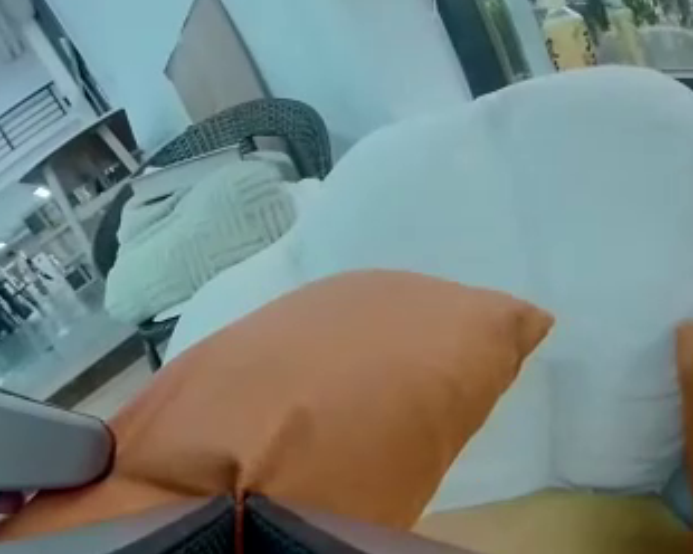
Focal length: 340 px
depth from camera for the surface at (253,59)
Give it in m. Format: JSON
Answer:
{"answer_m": 0.755}
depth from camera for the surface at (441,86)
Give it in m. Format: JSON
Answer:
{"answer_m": 0.652}
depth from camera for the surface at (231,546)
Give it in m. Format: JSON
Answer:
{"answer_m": 0.082}
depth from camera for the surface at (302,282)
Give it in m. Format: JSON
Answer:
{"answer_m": 0.361}
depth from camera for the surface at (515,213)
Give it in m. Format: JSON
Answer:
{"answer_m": 0.309}
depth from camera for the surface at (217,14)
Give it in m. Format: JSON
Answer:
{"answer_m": 0.716}
